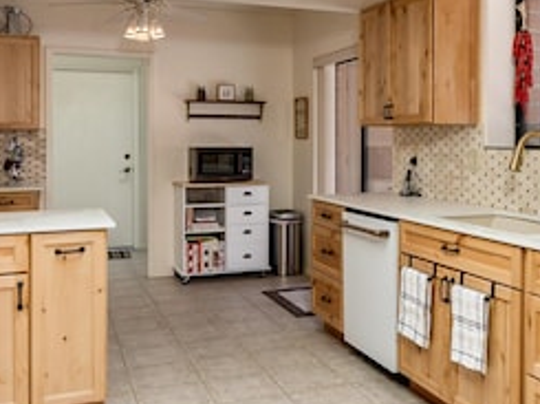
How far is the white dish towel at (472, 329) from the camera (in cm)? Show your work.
Edge pixels: (471, 286), (467, 371)
Actual size ~ 34.3 cm
Size in the image = sqrt((471 - 467)**2 + (371 - 286)**2) = 85 px
Focal length ~ 680 px
Depth = focal length * actual size / size in the image = 680 * 34.3 / 85 = 274.4 cm
